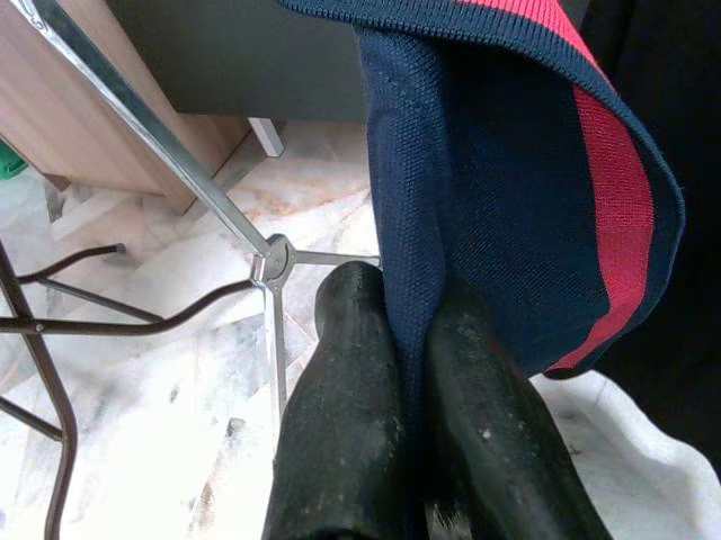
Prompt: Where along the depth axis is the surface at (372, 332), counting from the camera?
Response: 6.6 cm

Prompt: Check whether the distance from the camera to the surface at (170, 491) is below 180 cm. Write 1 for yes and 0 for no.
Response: 1

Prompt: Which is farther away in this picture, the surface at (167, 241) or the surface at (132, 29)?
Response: the surface at (167, 241)

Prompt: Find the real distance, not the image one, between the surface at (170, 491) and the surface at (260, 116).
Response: 78.5 cm

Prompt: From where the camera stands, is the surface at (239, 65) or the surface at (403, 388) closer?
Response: the surface at (403, 388)

